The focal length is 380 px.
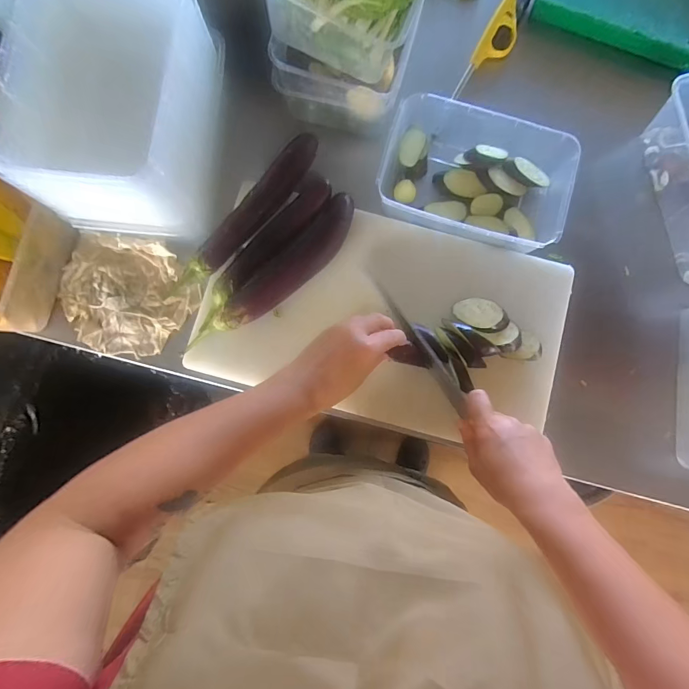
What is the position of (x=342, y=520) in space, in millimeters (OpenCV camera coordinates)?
(0, 102, 218)

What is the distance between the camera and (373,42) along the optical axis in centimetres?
39.3

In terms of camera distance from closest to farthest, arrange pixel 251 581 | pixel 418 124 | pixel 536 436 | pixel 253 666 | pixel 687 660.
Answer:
pixel 253 666 < pixel 251 581 < pixel 687 660 < pixel 536 436 < pixel 418 124

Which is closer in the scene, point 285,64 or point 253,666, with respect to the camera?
point 253,666

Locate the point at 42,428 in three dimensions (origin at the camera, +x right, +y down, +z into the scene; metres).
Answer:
(-0.596, 0.168, 0.790)

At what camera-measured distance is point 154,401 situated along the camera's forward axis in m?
0.945

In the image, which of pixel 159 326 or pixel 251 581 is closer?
pixel 251 581

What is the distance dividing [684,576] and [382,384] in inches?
67.08

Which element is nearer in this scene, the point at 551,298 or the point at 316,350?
the point at 316,350

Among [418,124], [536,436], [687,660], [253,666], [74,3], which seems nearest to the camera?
[253,666]

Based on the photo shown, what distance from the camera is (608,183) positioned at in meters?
0.511

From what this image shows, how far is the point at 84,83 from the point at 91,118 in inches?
1.30

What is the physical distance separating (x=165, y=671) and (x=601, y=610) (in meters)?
0.296

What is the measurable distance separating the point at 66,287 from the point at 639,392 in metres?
0.727

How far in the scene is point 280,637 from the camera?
0.563 feet

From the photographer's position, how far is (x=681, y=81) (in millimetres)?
438

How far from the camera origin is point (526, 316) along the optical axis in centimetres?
44.7

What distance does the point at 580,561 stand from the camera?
289 millimetres

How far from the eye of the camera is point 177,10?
362 mm

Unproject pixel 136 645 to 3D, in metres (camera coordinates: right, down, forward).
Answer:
(-0.093, 0.136, 0.176)

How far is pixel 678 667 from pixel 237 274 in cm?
50.0

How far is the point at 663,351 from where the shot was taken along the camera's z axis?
458 mm

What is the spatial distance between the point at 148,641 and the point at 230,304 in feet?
1.085
